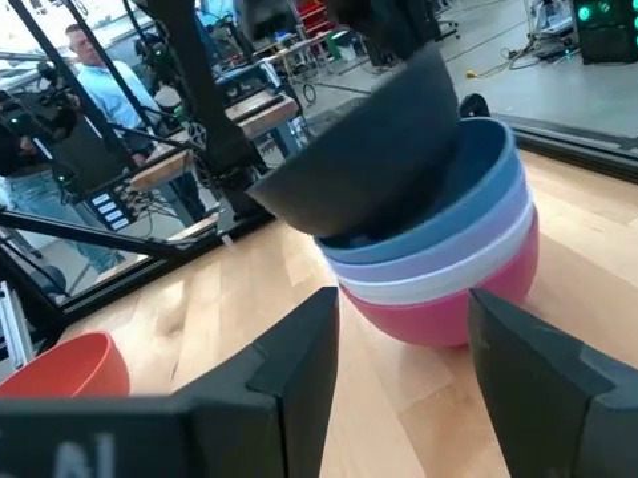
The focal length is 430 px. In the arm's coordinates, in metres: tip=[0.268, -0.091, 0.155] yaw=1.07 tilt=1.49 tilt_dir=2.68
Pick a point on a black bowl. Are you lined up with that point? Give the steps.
Black bowl: at (368, 144)
Going straight down, the gripper lands: below the picture
Gap right in the picture ~ -0.005 m
Gap up in the picture ~ 0.122 m
Picture right, in the arm's axes = (cos(yaw), sin(yaw)) = (cos(1.07), sin(1.07)) = (0.480, 0.877)
Picture up, in the arm's axes = (-sin(yaw), cos(yaw)) = (-0.877, 0.480)
Move = gap right * picture right + gap up * picture up = -0.005 * (0.480, 0.877) + 0.122 * (-0.877, 0.480) = (-0.109, 0.054) m
New position = tip + move = (0.268, -0.091) + (-0.109, 0.054) = (0.159, -0.037) m
Length of the move = sqrt((-0.109)**2 + 0.054**2) = 0.122 m
Lined up (within 0.02 m)? 0.122 >= 0.02, so no
